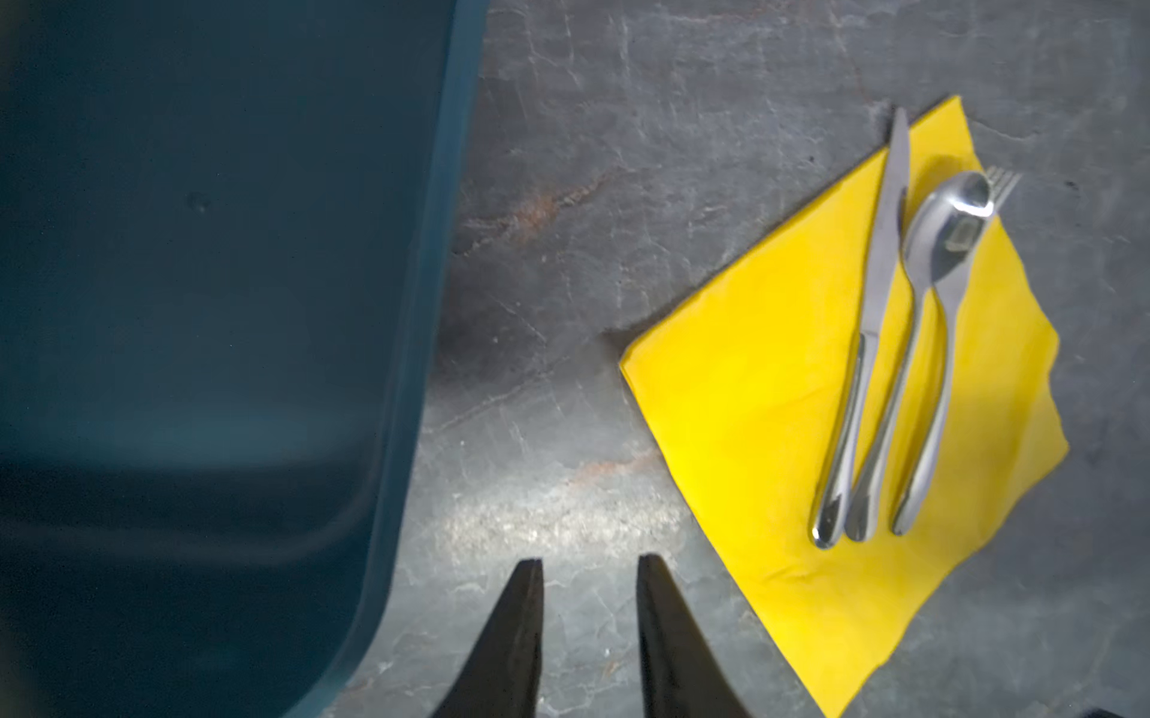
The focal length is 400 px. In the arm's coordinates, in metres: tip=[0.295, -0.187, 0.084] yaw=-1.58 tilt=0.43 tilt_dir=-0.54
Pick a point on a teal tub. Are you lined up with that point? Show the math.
Teal tub: pixel (218, 249)
Going straight down, the gripper lands at: (536, 470)
Error right in the image ≈ -0.103 m
Error up in the image ≈ 0.079 m
Image right, in the arm's axes = (cos(yaw), sin(yaw)) = (cos(-1.58), sin(-1.58)) = (-0.009, -1.000)
Image up, in the arm's axes = (-sin(yaw), cos(yaw)) = (1.000, -0.009)
Move = error right * image right + error up * image up = -0.103 * (-0.009, -1.000) + 0.079 * (1.000, -0.009) = (0.080, 0.102) m
Goal = tip + move = (0.295, -0.187) + (0.080, 0.102) = (0.375, -0.085) m
Length of the move = sqrt(0.080^2 + 0.102^2) = 0.130 m
Lined up (within 0.02 m)? 0.130 >= 0.02, so no
